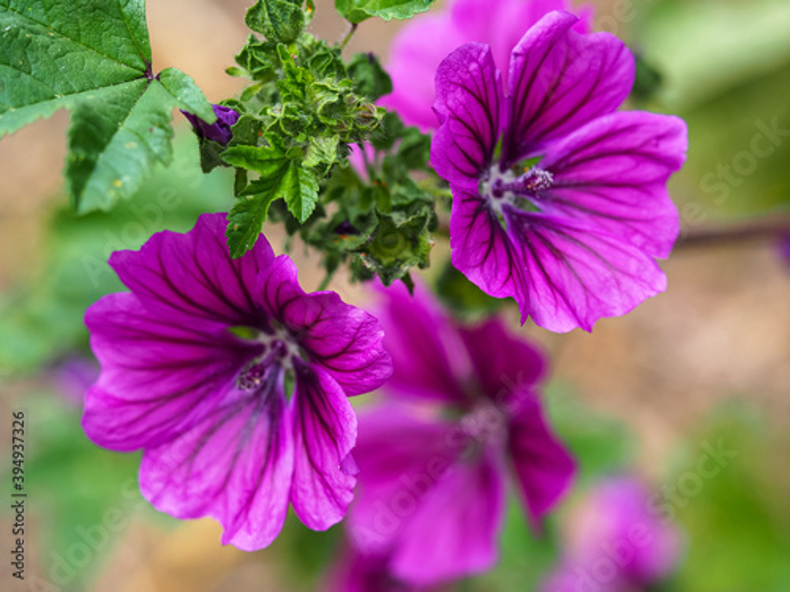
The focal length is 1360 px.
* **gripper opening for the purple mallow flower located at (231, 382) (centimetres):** 4
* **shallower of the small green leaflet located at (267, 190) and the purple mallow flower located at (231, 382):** small green leaflet
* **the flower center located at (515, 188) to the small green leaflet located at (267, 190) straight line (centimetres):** 4
